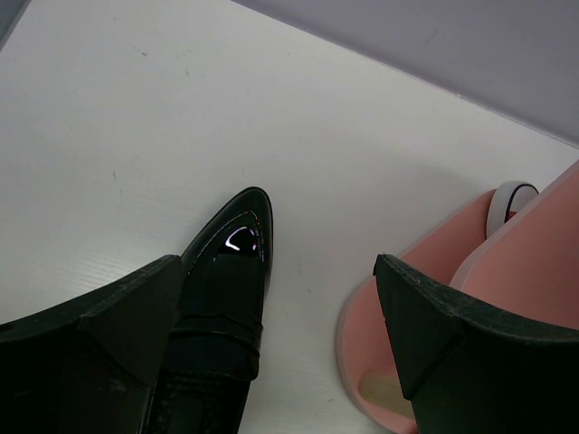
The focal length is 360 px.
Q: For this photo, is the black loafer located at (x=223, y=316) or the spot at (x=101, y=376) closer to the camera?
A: the spot at (x=101, y=376)
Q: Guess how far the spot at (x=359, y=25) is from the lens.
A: 48 centimetres
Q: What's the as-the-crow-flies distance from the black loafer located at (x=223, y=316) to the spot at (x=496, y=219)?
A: 37 centimetres
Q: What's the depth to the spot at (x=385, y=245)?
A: 44 centimetres
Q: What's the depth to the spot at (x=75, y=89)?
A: 38 centimetres
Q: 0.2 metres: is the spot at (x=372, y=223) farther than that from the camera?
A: yes
